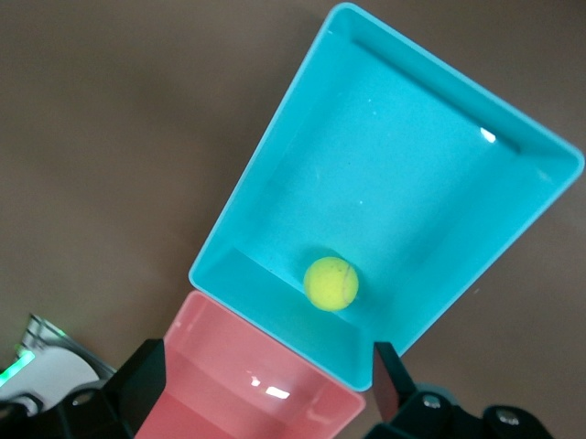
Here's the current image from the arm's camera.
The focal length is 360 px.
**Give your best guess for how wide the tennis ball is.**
around 65 millimetres

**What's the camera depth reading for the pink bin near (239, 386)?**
around 569 millimetres

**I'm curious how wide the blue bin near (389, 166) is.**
around 239 millimetres

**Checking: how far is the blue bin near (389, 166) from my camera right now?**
around 414 millimetres

